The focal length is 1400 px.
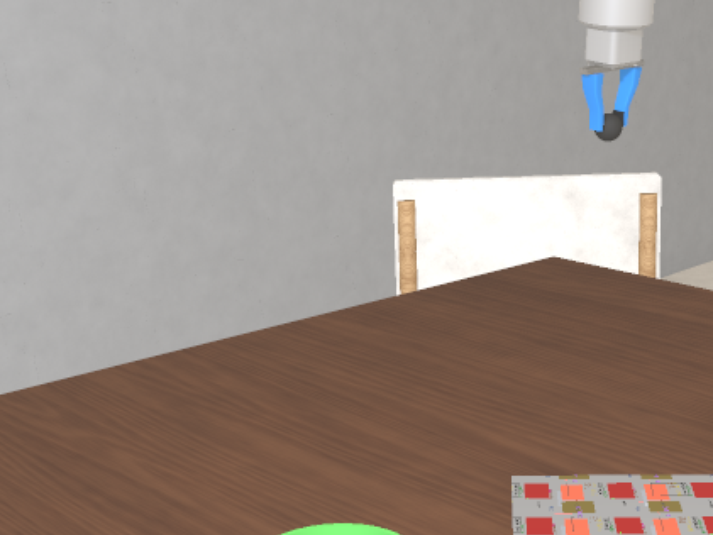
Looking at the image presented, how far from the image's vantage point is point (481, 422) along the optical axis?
103.0 cm

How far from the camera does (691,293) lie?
1356 millimetres

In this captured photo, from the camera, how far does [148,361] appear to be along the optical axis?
1.210m

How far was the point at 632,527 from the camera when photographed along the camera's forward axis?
0.813 meters

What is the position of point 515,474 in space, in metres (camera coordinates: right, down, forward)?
(0.106, 0.138, 0.930)

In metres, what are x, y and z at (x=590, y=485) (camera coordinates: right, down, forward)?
(0.147, 0.137, 0.877)

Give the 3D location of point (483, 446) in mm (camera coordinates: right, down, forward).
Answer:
(89, 126, 984)

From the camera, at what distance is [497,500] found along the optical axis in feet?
2.921

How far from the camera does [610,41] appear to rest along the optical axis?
1.361 metres

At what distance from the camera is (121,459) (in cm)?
98.8

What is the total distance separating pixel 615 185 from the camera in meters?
2.183

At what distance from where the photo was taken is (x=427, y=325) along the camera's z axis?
128.3 cm
